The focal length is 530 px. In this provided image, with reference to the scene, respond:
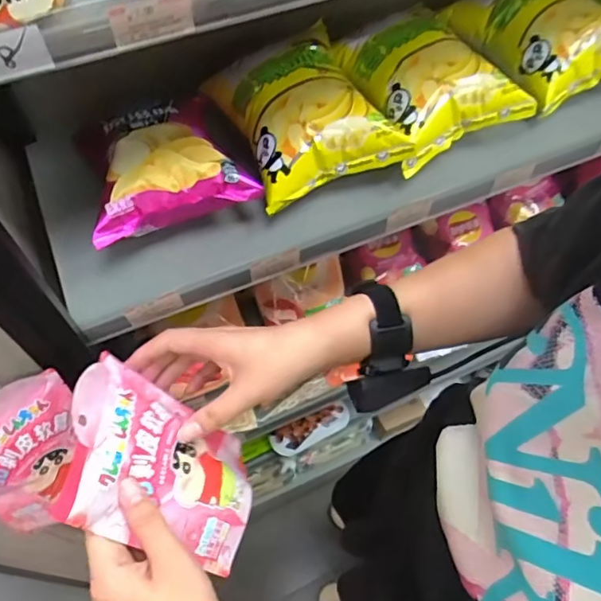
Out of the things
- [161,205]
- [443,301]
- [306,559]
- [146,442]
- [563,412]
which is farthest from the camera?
[306,559]

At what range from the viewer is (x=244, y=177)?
1.735 ft

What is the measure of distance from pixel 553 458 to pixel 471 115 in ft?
1.395

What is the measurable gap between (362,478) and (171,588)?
560 millimetres

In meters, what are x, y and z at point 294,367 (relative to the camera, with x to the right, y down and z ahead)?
(-0.005, 0.053, 0.419)

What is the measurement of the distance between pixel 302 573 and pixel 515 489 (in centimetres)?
121.8

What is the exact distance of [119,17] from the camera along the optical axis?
0.352 m

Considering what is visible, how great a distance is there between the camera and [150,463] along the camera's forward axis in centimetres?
38.0

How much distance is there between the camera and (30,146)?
26.36 inches

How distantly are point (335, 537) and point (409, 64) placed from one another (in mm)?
1232

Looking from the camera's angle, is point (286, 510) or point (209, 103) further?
point (286, 510)

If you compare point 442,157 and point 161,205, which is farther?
point 442,157

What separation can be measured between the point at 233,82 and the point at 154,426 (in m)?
0.416

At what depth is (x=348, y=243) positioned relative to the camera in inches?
23.19

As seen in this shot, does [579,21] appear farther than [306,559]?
No

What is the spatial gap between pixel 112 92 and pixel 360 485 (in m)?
0.681

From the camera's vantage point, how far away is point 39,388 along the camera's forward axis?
0.479 meters

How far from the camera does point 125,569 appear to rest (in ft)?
1.088

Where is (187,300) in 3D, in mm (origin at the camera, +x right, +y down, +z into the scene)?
(-116, 0, 543)

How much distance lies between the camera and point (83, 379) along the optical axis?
0.367 metres

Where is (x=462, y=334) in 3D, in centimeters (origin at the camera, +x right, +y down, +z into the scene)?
(13.9, 3.0, 45.9)

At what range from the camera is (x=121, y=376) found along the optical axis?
0.403 meters

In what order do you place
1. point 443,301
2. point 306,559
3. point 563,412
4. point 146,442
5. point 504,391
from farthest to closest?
point 306,559
point 443,301
point 146,442
point 504,391
point 563,412
